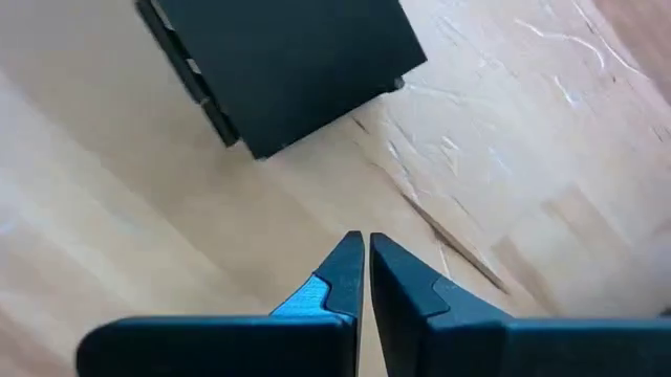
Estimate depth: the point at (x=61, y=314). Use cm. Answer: 13.6 cm
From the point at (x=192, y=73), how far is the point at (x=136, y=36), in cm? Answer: 2.3 cm
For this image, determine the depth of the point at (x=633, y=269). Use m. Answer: 0.133 m
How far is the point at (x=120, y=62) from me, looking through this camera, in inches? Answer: 4.6 in
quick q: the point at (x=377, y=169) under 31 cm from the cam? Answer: yes
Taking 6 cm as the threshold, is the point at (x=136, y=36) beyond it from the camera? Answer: yes
